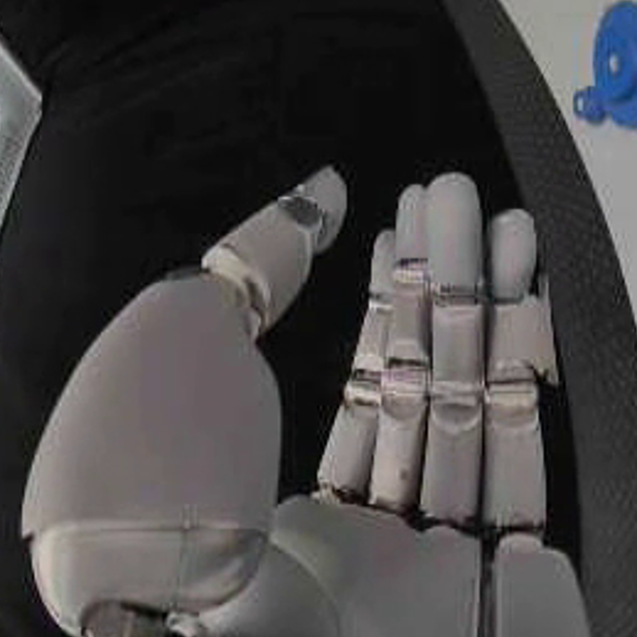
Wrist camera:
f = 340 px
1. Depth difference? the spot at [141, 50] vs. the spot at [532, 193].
About 68.6 centimetres further away.
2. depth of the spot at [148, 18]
The spot at [148, 18] sits about 102.4 centimetres away.
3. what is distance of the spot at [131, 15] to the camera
That's 99.3 centimetres.
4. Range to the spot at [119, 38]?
About 104.6 centimetres from the camera.
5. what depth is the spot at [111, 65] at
It's about 103.4 centimetres away.
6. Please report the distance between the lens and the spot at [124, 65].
About 99.9 centimetres from the camera.
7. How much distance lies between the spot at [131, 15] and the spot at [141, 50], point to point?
Around 19.3 centimetres, point to point.
